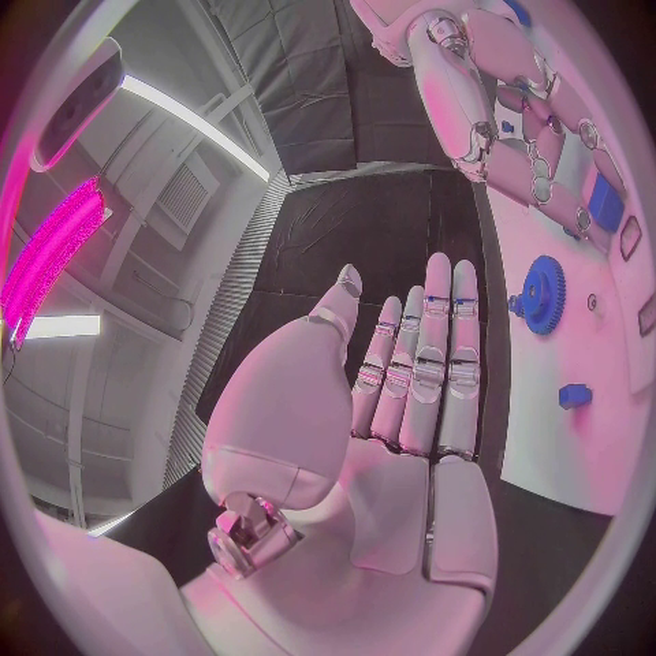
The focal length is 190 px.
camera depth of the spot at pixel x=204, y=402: 0.986 metres
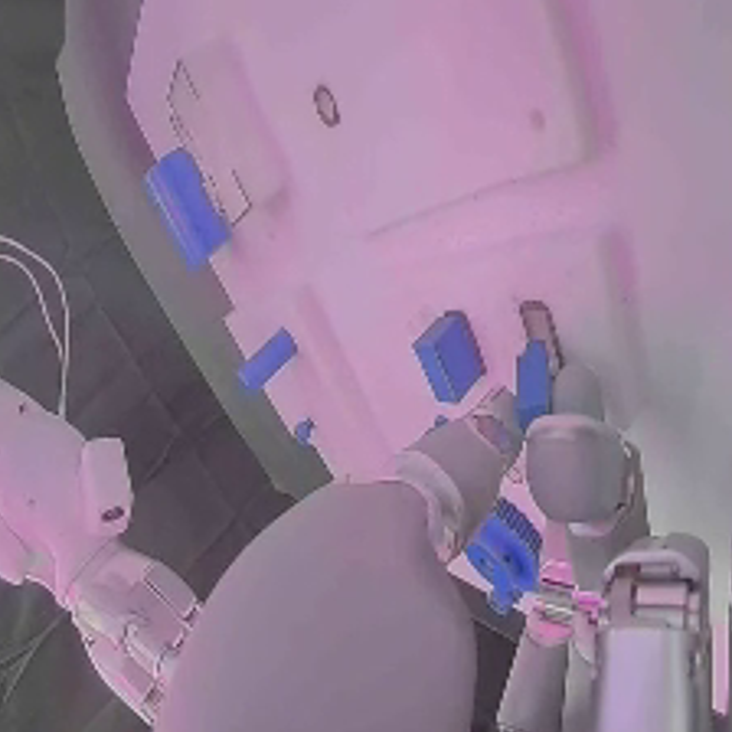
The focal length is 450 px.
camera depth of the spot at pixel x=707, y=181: 0.077 metres
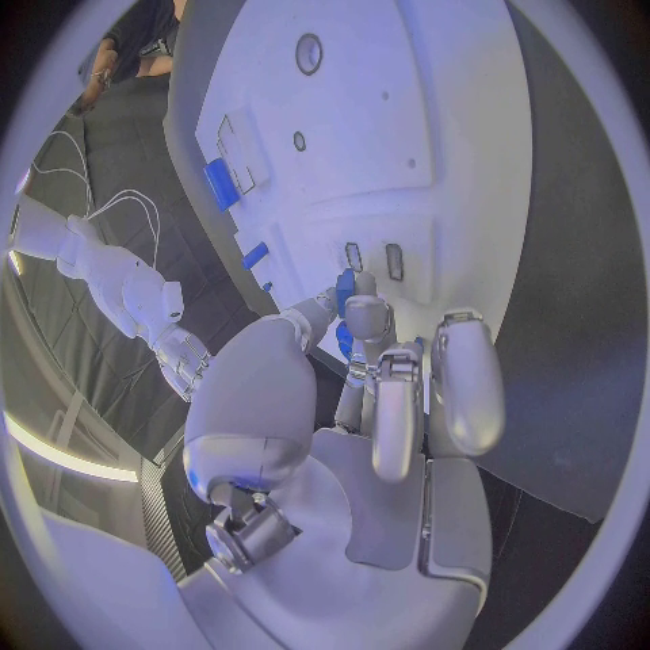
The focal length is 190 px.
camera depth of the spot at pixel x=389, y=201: 0.103 metres
